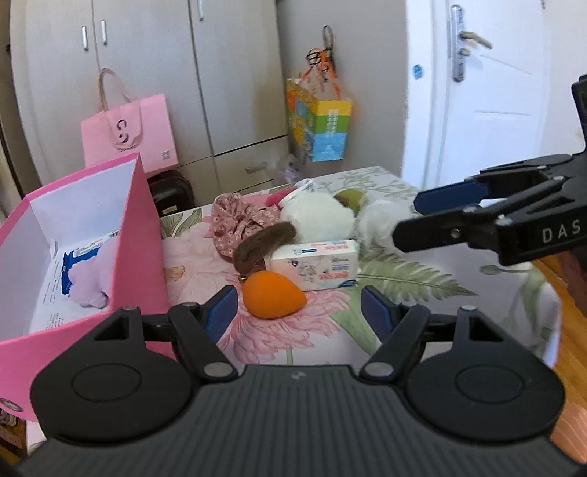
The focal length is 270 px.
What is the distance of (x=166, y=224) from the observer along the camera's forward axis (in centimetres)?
36.0

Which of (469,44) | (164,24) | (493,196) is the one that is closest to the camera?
(493,196)

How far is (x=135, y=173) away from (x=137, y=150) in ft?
1.971

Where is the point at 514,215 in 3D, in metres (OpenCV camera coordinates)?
(0.095, -0.005, 0.092)

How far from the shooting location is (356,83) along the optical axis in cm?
67.4

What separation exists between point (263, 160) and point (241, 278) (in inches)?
38.78

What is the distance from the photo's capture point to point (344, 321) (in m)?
0.222

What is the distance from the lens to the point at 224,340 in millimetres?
211

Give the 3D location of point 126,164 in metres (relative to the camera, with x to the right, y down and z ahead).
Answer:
(-0.225, -0.082, 0.305)

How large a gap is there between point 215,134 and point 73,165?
56.6 cm

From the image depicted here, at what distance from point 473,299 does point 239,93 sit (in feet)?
3.342

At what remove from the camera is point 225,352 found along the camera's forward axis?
7.91 inches

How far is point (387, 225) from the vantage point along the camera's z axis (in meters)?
0.256

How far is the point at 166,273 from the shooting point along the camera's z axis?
0.279 m

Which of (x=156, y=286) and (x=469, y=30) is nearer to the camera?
(x=156, y=286)

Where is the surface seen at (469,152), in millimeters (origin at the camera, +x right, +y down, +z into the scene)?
(535, -230, 705)

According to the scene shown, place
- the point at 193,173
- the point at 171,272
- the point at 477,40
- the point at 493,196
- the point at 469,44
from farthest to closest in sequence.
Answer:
the point at 193,173 → the point at 469,44 → the point at 477,40 → the point at 171,272 → the point at 493,196

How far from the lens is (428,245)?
0.433ft

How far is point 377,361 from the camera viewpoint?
0.063 m

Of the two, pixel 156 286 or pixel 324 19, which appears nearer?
pixel 156 286

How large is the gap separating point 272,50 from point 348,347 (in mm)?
1088

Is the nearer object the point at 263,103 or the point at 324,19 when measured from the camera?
the point at 324,19

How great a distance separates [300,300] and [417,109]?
55.6 centimetres
